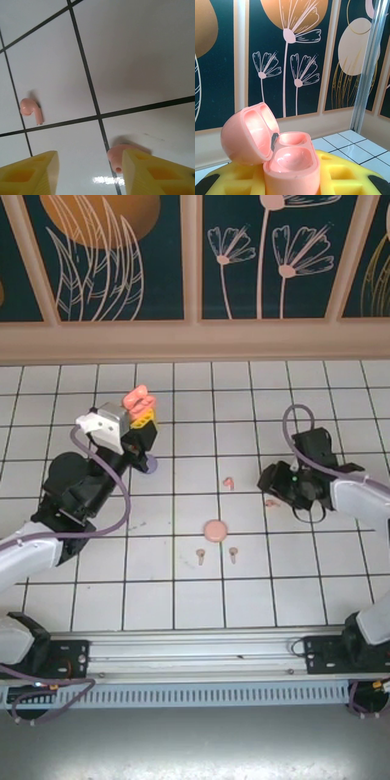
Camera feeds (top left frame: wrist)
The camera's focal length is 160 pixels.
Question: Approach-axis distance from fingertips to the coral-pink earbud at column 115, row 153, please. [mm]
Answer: 25 millimeters.

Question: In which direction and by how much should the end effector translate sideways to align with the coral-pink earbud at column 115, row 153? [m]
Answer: Right by 0.021 meters.

